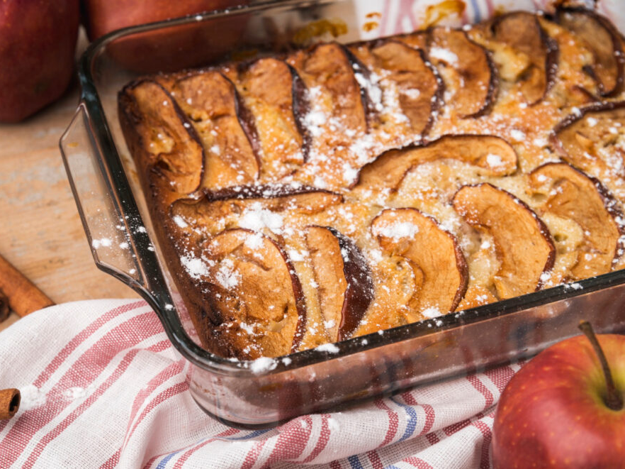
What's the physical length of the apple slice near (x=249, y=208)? 6.9 centimeters
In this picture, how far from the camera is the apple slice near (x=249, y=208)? 45.7 centimeters
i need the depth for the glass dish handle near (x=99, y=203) 43.7 centimeters
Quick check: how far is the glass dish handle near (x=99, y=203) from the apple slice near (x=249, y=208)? 6.1 centimeters
